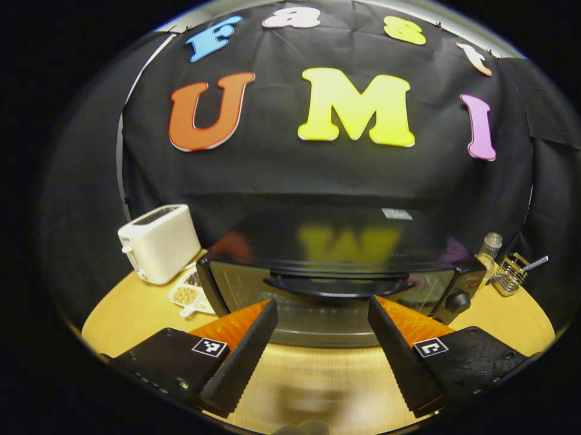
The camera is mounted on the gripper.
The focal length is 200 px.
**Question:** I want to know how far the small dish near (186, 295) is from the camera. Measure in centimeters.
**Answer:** Roughly 32.7 centimeters.

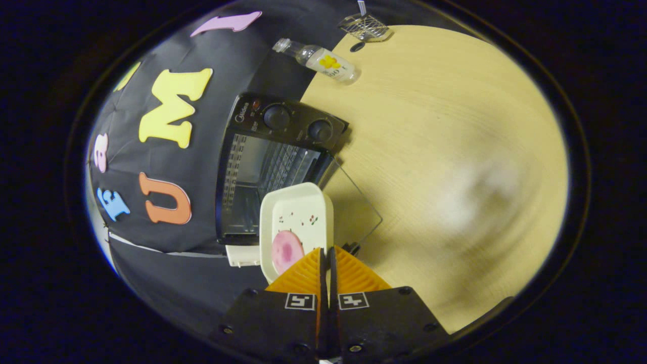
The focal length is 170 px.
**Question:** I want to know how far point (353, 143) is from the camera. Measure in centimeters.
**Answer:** Roughly 26.9 centimeters.

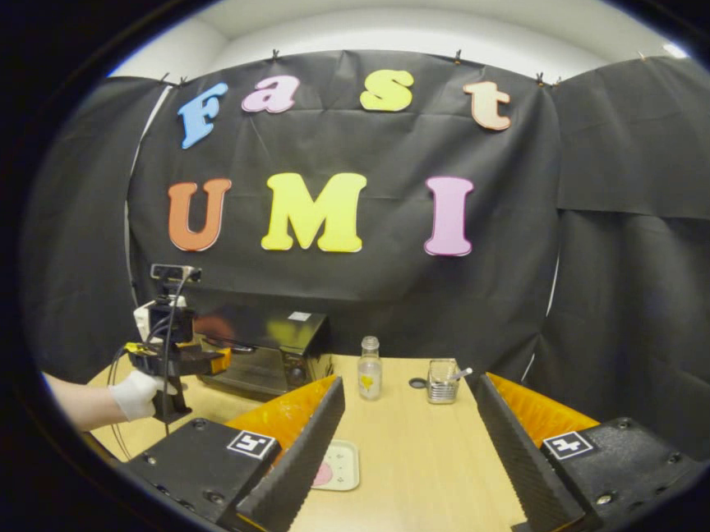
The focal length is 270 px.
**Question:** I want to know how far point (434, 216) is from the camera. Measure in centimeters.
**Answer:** Roughly 82.1 centimeters.

